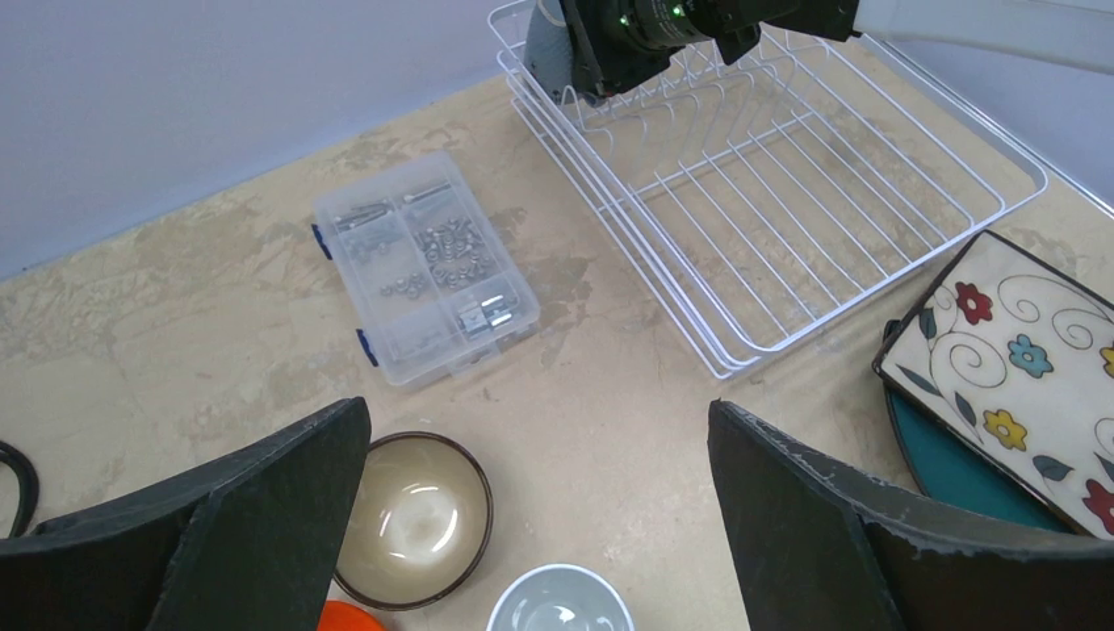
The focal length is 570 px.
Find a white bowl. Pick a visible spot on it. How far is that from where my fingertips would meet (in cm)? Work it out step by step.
Where the fingertips would meet: at (536, 412), depth ≈ 14.8 cm
White bowl: at (558, 598), depth ≈ 33.9 cm
Ahead = object depth - fingertip depth = 33.9 - 14.8 = 19.1 cm
Right of the fingertips ≈ 0.4 cm
Down from the fingertips ≈ 14.4 cm
Total distance = √(ahead² + right² + down²) = √(19.1² + 0.4² + 14.4²) = 23.9 cm
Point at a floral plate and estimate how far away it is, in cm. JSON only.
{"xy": [1000, 354], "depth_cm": 45.2}
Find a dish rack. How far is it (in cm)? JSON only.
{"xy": [767, 176], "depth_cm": 58.8}
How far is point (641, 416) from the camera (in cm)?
46.6
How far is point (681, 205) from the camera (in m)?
0.566
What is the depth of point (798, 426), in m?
0.465
